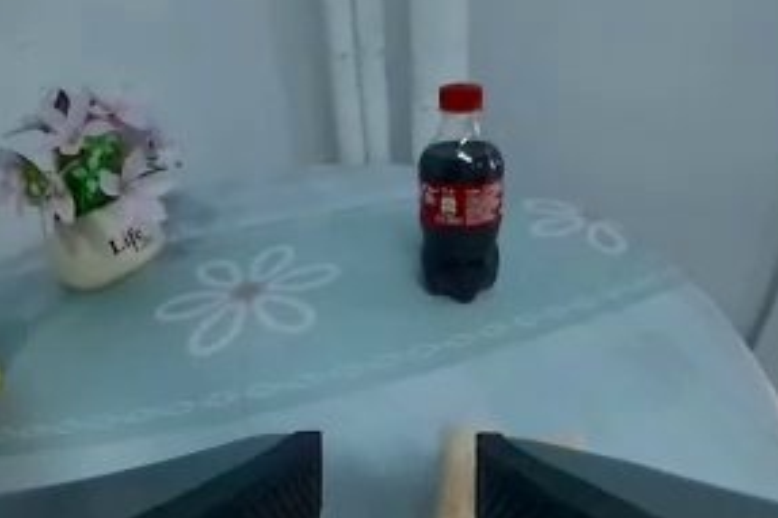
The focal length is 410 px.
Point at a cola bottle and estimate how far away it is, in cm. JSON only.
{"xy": [459, 164], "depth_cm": 26.8}
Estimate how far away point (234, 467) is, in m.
0.074
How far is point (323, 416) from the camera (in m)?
0.225
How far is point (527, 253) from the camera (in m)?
0.372
